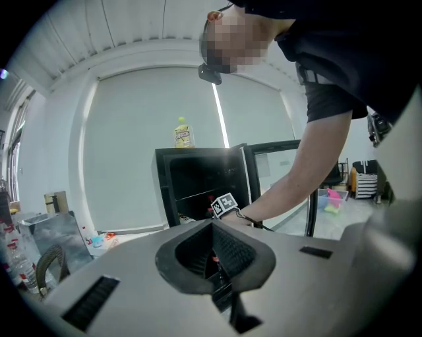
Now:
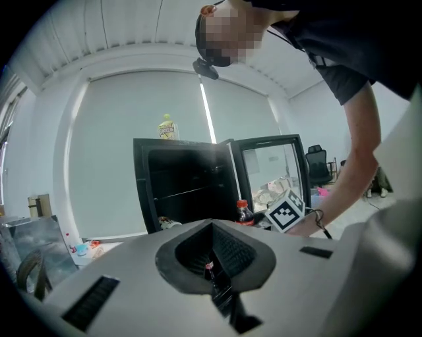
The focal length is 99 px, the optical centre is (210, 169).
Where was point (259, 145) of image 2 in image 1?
[271, 149]
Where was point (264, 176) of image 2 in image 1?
[274, 179]
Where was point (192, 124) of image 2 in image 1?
[204, 122]
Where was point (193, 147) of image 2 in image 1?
[209, 154]
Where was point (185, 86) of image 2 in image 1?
[196, 83]
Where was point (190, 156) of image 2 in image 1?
[206, 161]
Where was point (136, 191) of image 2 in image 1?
[151, 187]
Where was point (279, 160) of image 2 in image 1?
[290, 164]
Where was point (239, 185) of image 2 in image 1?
[250, 187]
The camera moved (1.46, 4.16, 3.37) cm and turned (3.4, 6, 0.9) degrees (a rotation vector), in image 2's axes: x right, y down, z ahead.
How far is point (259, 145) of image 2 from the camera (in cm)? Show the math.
In image 1: (271, 149)
Lens distortion: too large to triangulate
Depth ~ 43.8 cm
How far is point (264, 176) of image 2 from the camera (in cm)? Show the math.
In image 1: (274, 179)
Lens distortion: too large to triangulate
Depth ~ 45.1 cm
